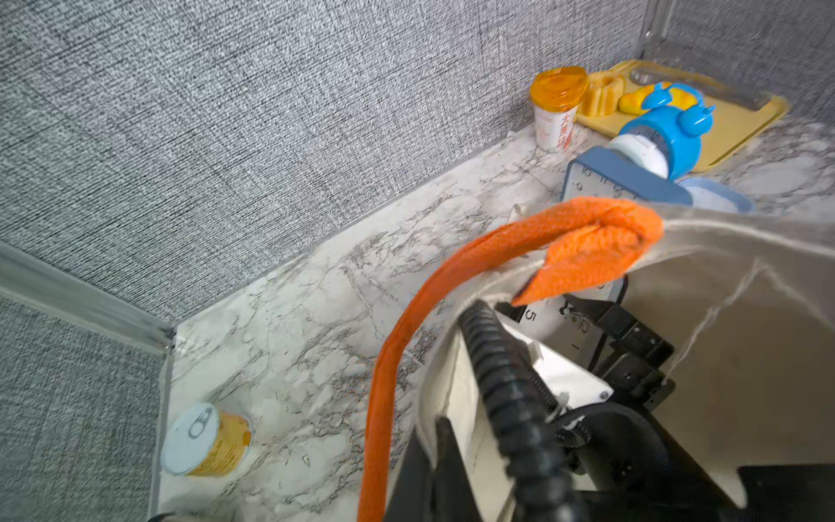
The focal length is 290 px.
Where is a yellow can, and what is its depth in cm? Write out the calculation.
Location: (207, 444)
Opposite edges: (169, 430), (242, 458)
Span in pixels = √((242 − 169)² + (458 − 430)²) = 78 px
Actual span ≈ 9.5 cm
Depth = focal length × actual span ÷ span in pixels = 290 × 9.5 ÷ 78 = 35.3 cm
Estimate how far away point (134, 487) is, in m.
0.427
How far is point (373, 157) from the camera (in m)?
0.562
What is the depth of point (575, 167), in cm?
38.9
